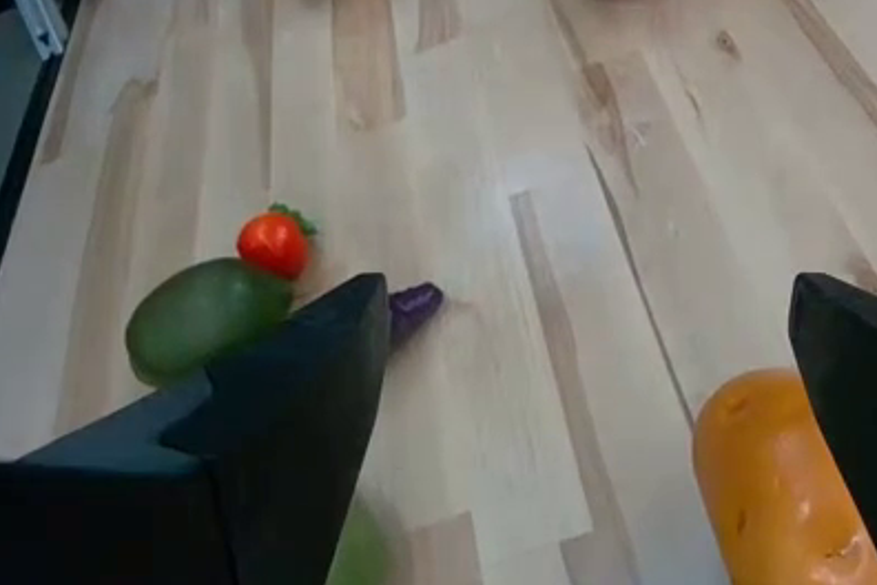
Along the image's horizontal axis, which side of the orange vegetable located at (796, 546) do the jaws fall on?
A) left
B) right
A) left
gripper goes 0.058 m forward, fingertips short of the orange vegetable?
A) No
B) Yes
A) No
